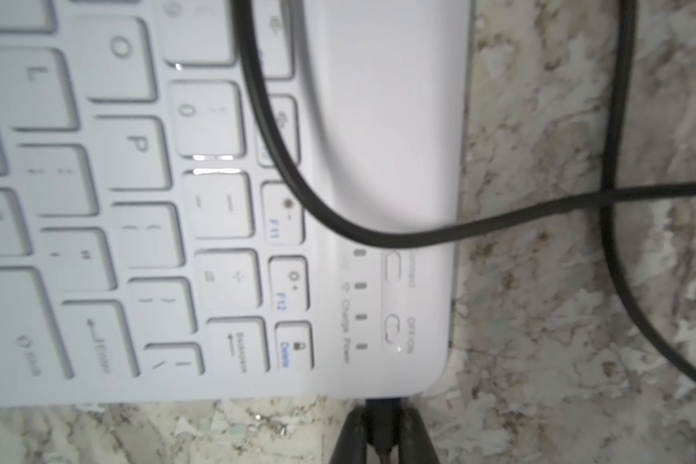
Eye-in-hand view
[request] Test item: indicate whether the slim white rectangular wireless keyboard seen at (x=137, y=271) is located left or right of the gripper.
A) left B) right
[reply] A)
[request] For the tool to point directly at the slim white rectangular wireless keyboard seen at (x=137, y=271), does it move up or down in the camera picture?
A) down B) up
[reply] B)
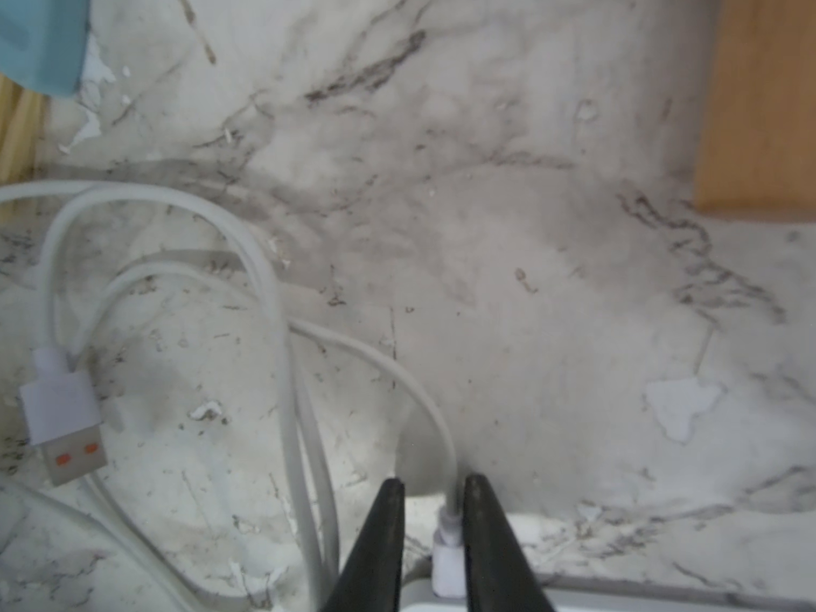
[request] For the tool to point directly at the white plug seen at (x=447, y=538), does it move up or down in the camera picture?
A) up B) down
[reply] B)
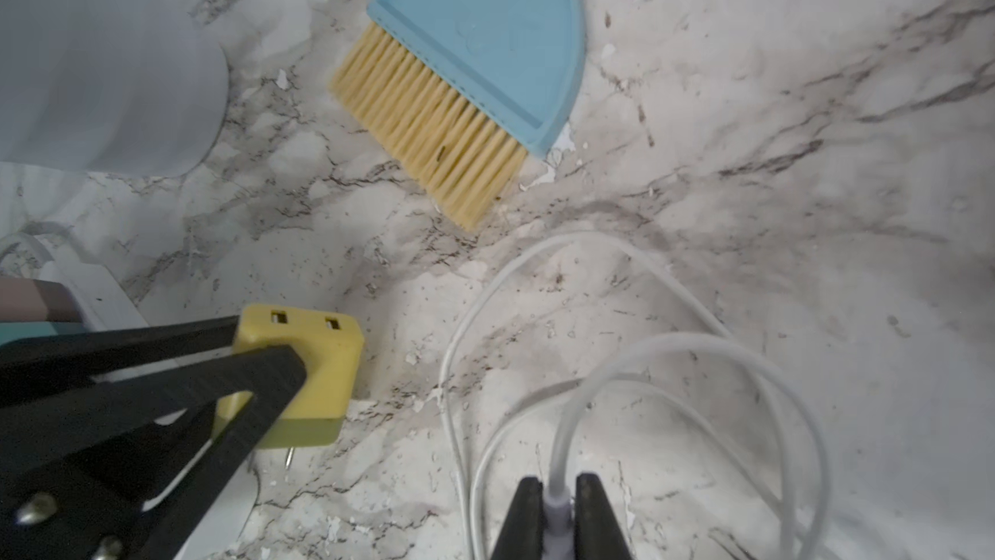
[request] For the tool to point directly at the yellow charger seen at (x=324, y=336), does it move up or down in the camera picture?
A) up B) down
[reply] A)
